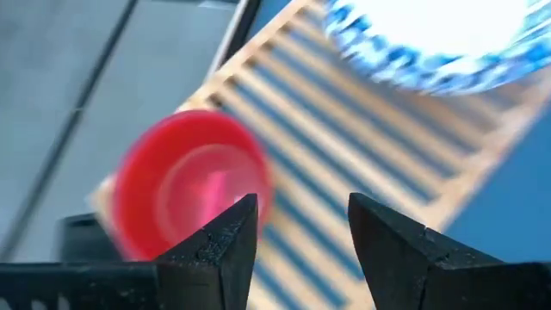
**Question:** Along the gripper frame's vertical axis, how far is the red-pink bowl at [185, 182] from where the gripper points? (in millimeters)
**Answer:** Down by 49 mm

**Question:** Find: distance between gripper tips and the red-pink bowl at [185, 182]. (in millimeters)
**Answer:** Approx. 165 mm

